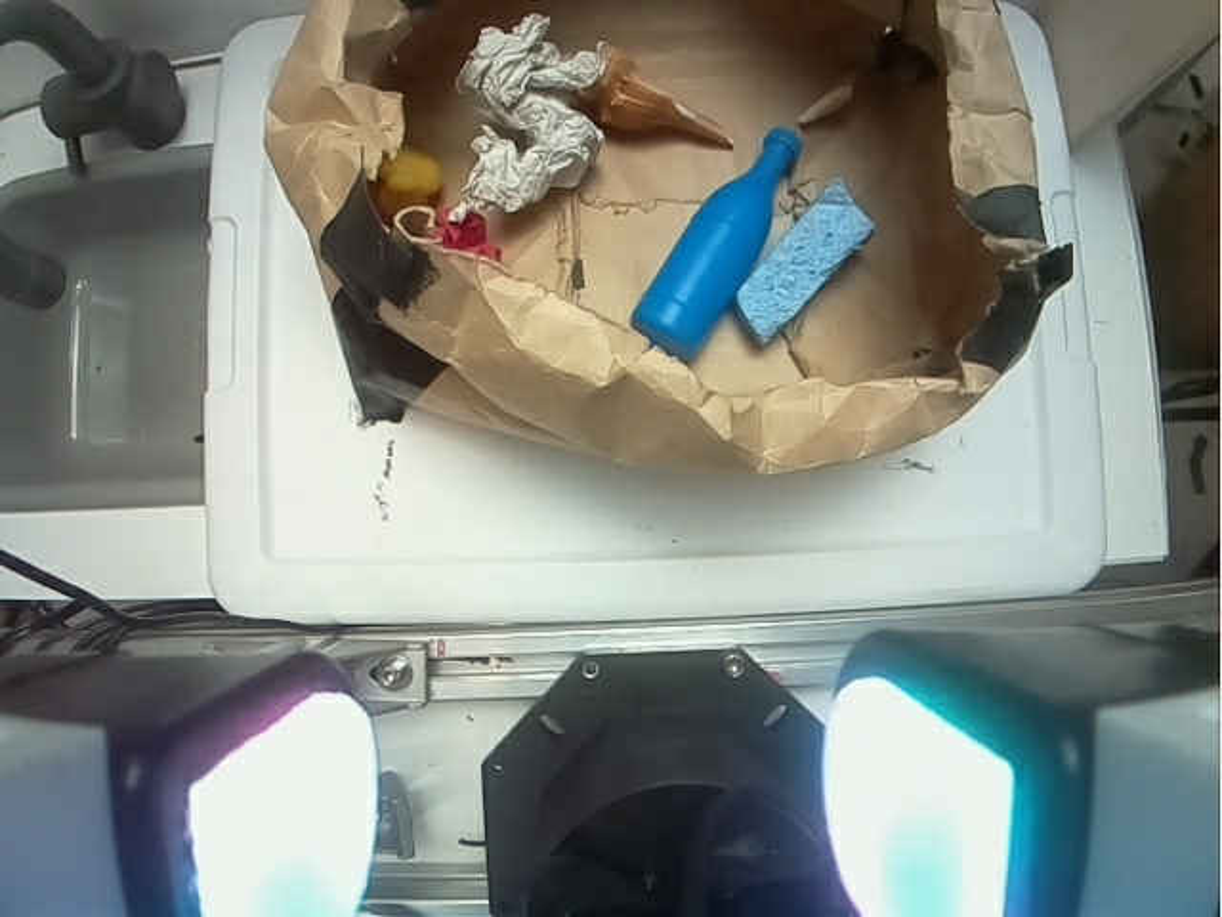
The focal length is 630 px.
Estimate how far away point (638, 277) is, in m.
0.284
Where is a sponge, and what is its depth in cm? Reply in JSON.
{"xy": [833, 228], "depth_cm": 26.9}
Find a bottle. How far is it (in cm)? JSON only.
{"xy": [711, 262], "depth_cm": 26.4}
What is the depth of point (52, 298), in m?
0.295
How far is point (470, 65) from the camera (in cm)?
24.6
